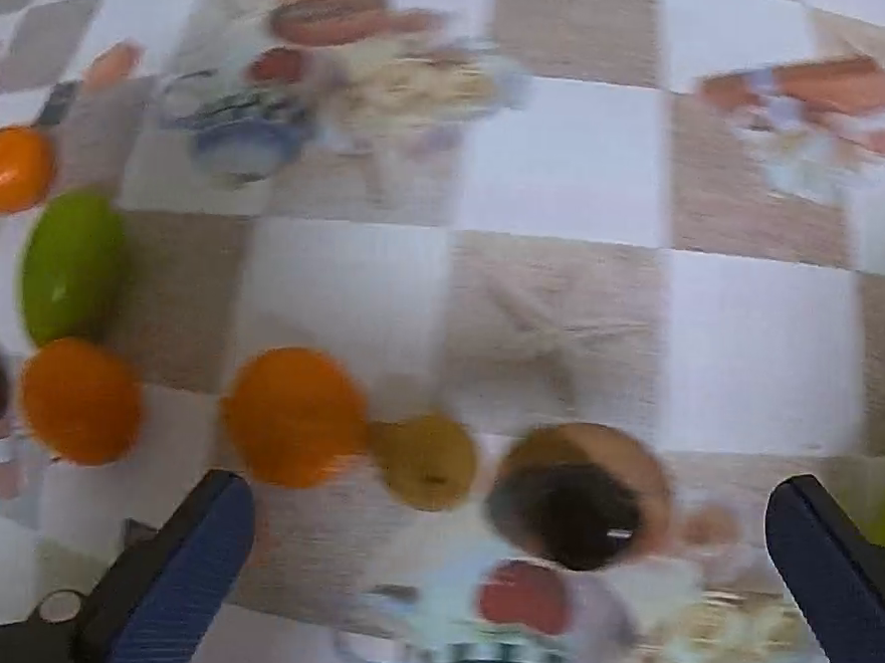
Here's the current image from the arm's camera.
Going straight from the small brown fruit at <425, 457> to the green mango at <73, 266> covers 13 cm.
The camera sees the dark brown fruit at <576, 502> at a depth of 14 cm.
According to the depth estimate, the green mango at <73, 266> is 16 cm from the camera.
